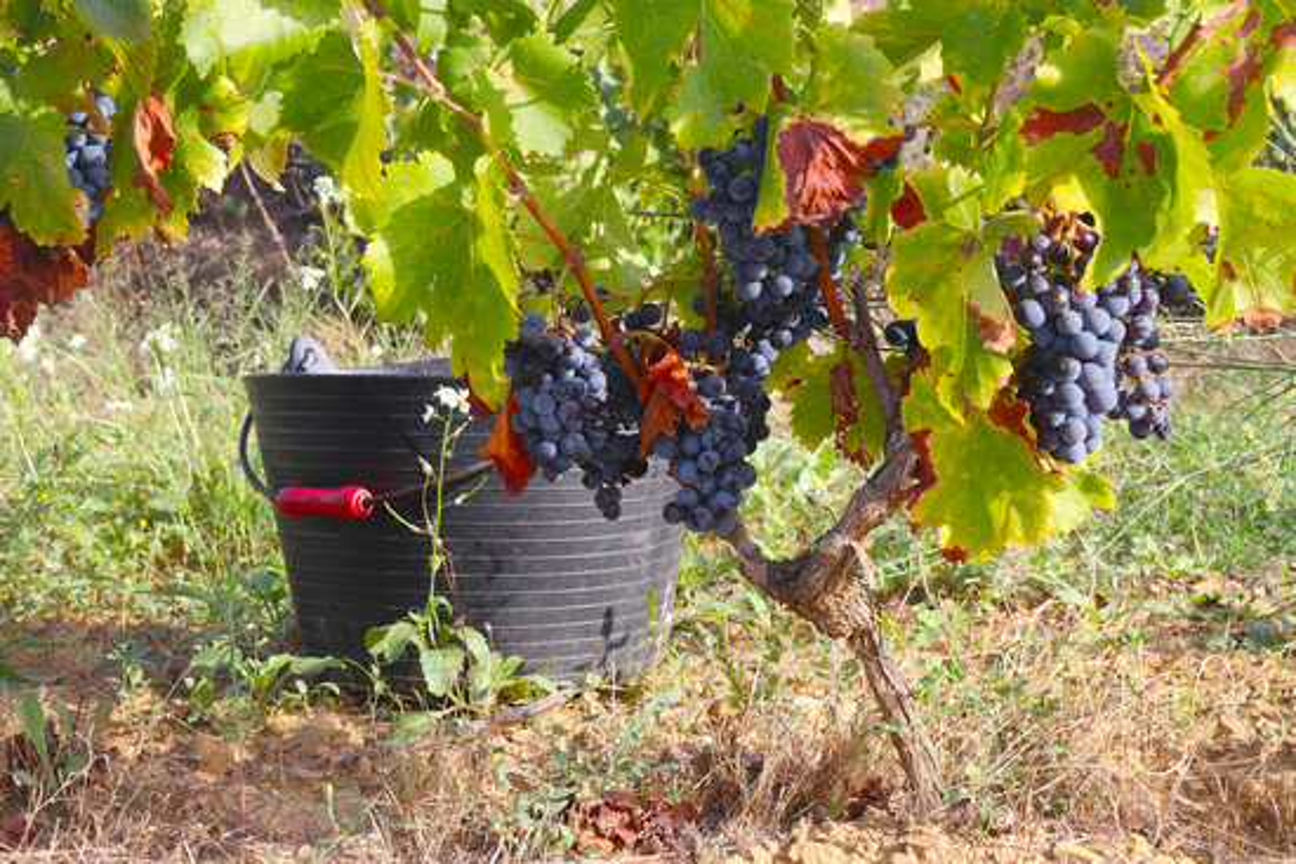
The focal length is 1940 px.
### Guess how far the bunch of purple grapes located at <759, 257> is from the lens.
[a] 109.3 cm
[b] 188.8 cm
a

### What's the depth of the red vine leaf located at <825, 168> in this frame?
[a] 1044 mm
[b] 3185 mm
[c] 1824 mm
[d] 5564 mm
a

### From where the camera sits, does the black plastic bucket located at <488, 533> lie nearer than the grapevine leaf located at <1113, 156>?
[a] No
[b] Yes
a

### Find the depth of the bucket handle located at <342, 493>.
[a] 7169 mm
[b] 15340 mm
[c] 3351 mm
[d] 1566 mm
d

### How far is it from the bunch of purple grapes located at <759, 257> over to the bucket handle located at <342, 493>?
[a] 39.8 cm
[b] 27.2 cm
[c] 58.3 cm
c

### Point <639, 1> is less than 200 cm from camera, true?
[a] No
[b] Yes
b

